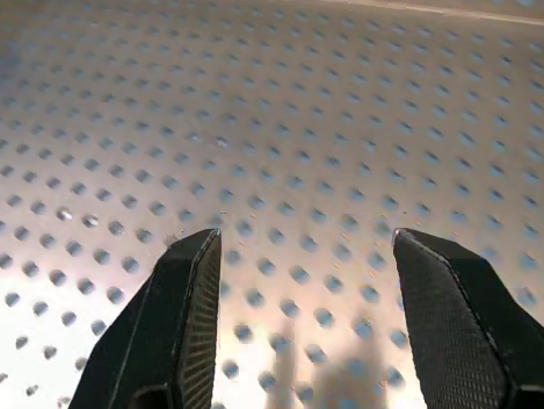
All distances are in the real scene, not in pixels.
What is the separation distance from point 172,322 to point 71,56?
0.275m

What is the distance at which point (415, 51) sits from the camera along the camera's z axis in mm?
267

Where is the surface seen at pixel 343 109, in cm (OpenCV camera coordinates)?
(3.9, -5.1, 25.0)

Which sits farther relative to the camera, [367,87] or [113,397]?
[367,87]

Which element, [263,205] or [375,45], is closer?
[263,205]

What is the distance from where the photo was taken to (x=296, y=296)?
0.656 feet

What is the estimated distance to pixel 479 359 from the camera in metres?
0.067

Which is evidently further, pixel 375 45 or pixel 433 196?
pixel 375 45

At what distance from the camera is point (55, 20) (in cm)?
30.8

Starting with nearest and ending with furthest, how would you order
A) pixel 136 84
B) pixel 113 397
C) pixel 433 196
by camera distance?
pixel 113 397 < pixel 433 196 < pixel 136 84

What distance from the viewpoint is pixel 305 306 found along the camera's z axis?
0.648 feet

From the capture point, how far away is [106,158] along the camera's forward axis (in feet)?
0.800

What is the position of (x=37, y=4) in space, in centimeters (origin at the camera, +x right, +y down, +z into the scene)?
(-16.6, -14.2, 31.4)

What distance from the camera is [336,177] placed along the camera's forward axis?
0.751 ft

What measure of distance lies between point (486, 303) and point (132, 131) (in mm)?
219

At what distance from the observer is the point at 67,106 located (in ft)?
0.872

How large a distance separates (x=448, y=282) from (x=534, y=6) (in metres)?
0.247

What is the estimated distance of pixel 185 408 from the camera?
6.2 cm

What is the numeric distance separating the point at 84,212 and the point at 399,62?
192 millimetres

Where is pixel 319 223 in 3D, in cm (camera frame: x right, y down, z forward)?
(2.2, 0.9, 21.8)

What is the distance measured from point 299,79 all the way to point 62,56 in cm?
15.7

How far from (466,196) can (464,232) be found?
0.019m

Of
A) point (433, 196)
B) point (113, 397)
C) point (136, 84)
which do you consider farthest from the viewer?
point (136, 84)
